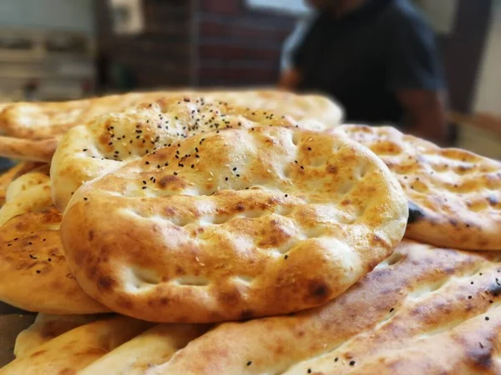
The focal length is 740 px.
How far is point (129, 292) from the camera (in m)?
0.544
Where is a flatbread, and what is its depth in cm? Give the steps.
Position in the image: (234, 227)
Edges: (66, 249), (404, 202)
Size in the image = sqrt((404 - 66)^2 + (249 - 202)^2) = 341 px
Physical size: about 26.0 cm
Distance = focal length * physical size / size in the image = 740 * 26.0 / 341 = 56.4 cm
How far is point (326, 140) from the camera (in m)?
0.611
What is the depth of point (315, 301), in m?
0.549
